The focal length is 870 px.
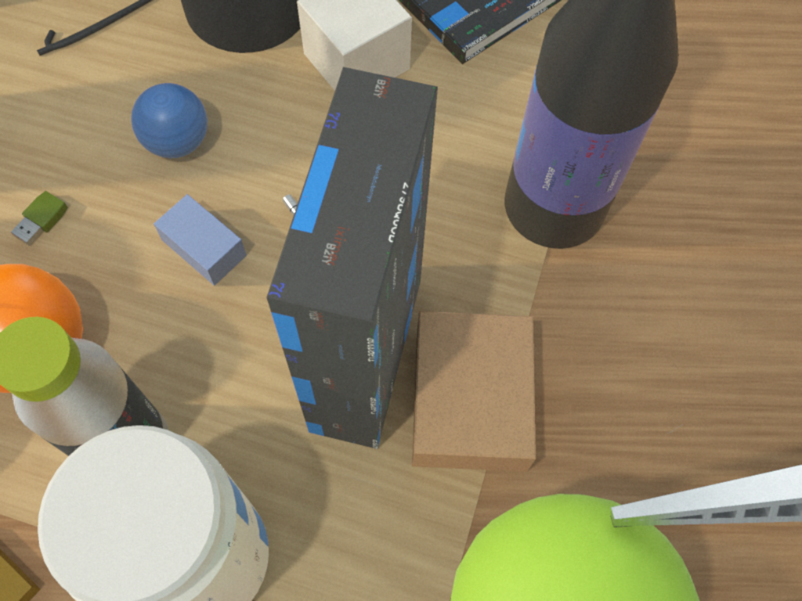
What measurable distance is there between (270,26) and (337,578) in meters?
0.33

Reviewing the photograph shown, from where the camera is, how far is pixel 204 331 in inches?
18.78

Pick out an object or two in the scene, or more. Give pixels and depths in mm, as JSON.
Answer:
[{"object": "USB stick", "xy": [39, 217], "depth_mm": 494}]

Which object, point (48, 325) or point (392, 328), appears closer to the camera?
point (48, 325)

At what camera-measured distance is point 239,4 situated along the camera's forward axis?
512 mm

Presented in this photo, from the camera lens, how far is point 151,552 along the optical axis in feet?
1.01

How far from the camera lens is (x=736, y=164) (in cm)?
52.7

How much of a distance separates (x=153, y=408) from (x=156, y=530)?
12.6 centimetres

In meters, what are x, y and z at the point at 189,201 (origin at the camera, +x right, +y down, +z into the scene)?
(-0.118, -0.055, 0.485)

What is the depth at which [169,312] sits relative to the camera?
0.48 meters

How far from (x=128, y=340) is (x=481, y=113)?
0.817 ft

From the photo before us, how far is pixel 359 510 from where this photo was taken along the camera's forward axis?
0.44 m

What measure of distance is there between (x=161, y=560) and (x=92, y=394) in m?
0.08

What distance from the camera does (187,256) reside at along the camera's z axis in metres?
0.48

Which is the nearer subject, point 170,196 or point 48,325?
point 48,325

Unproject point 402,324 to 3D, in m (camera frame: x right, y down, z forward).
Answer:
(0.001, 0.012, 0.429)

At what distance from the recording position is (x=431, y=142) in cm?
35.3

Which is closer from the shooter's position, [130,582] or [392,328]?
[130,582]
